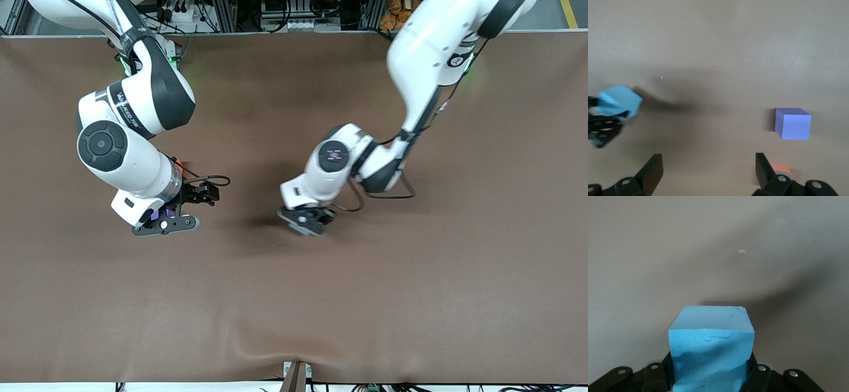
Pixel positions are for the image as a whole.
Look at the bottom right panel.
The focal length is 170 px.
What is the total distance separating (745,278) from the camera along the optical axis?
0.203 meters

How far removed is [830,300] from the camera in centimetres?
20.9

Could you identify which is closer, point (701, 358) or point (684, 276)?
point (701, 358)

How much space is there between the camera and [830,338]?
0.209 metres

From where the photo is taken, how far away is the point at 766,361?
0.205 m

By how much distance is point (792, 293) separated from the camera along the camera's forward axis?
206 mm

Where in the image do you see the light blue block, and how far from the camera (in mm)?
(710, 345), 116 mm

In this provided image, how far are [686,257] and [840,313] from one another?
8.14 inches

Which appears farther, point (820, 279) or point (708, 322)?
point (820, 279)

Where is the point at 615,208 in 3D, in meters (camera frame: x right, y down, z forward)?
(-0.116, -0.097, 0.192)

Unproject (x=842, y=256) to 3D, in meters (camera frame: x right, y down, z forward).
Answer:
(0.161, -0.048, 0.211)

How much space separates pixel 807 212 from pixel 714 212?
117 millimetres

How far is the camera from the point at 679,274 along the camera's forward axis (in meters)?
0.197

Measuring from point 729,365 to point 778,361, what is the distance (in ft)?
0.372

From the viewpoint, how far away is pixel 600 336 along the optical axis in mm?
192

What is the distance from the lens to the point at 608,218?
0.191 meters

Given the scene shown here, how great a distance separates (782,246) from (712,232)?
0.087 metres
